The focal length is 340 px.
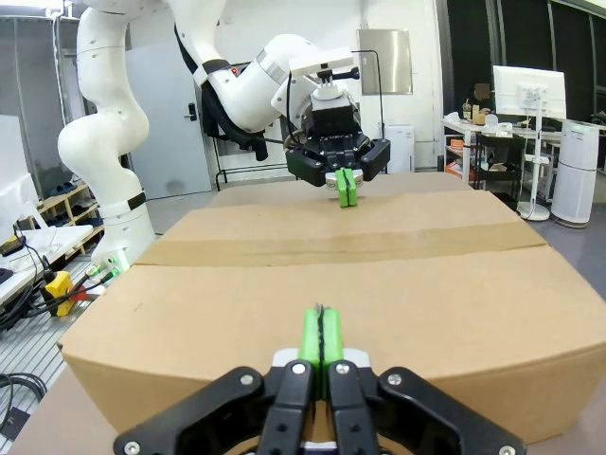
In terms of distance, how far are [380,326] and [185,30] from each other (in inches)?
22.04

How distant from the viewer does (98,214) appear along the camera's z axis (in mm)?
3145

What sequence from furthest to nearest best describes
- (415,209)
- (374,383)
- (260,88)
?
(260,88)
(415,209)
(374,383)

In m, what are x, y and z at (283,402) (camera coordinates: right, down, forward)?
(-0.006, 0.047, 0.088)

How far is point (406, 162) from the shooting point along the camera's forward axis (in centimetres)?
378.3

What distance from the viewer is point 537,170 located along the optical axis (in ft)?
7.572

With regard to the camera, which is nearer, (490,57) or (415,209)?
(415,209)

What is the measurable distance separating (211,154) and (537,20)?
4809 mm

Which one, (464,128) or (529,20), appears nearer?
(464,128)

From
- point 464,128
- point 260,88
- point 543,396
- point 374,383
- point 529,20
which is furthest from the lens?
point 529,20

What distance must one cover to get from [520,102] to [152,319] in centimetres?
301.7

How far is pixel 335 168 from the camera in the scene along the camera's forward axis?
0.354m

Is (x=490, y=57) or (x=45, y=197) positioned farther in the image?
(x=490, y=57)

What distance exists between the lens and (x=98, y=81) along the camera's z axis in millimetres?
545

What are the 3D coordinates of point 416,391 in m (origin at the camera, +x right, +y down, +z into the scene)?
(0.033, 0.046, 0.088)

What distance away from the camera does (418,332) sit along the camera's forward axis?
0.157m

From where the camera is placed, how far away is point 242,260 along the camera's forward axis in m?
0.238

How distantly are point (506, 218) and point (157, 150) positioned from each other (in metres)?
4.171

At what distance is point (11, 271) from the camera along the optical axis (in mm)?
701

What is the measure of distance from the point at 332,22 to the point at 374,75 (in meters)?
0.816

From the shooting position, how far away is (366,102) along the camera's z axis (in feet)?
12.412

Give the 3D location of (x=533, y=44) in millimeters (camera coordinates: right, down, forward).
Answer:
(3077, -2561, 3230)

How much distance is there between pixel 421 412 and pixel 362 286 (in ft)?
0.394
